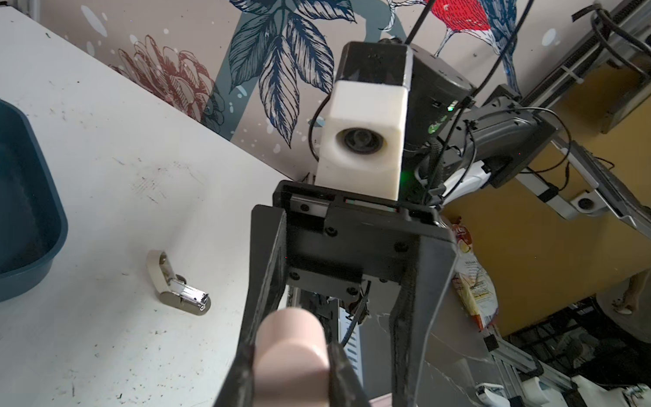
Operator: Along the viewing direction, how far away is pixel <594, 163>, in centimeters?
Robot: 55.1 cm
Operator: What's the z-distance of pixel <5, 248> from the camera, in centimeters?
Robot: 28.1 cm
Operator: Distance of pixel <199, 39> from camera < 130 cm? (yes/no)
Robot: yes
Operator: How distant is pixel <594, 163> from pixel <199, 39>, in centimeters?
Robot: 75.6 cm
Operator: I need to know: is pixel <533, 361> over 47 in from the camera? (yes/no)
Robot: no
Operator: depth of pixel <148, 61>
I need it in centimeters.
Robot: 60.5 cm
